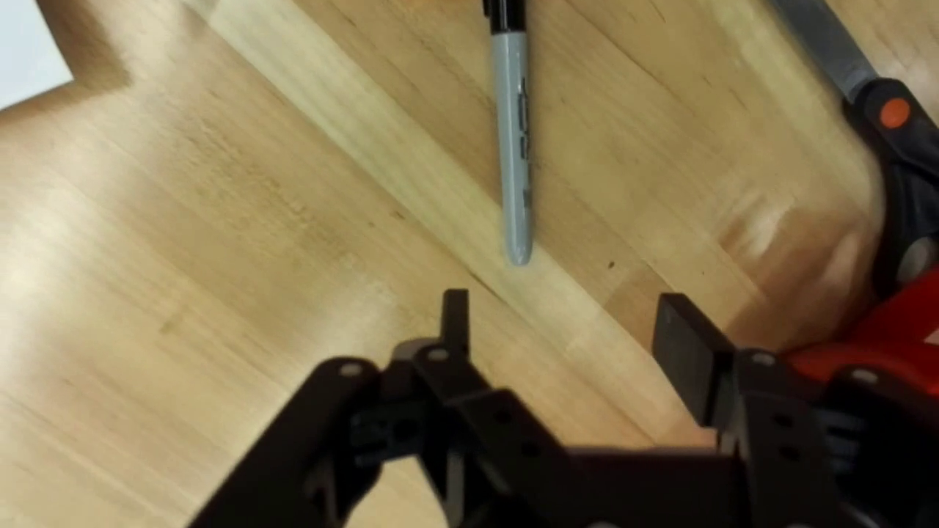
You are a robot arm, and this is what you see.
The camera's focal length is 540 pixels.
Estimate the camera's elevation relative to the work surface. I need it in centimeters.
Around 21.6 centimeters
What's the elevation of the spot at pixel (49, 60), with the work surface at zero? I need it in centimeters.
Around 1.5 centimeters
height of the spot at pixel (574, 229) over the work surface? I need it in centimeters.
Around 0.0 centimeters
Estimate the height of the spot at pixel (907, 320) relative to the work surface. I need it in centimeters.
Around 2.8 centimeters
